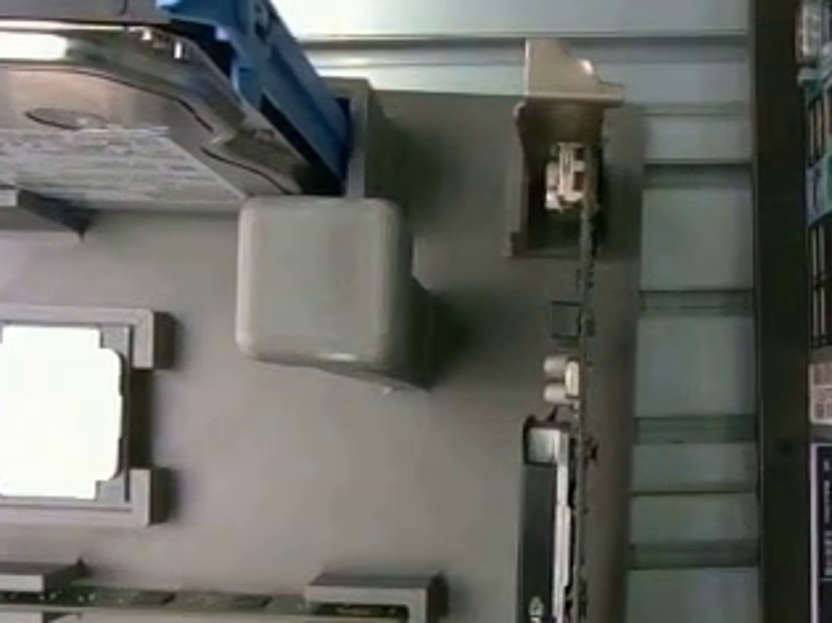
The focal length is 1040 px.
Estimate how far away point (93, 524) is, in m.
0.309
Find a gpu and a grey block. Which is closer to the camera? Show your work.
Gpu: at (558, 518), depth ≈ 24.8 cm
Grey block: at (331, 281), depth ≈ 18.1 cm
Comparison: 18.1 < 24.8
Closer to the camera: grey block
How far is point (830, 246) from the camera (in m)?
0.287
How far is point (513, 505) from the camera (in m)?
0.324
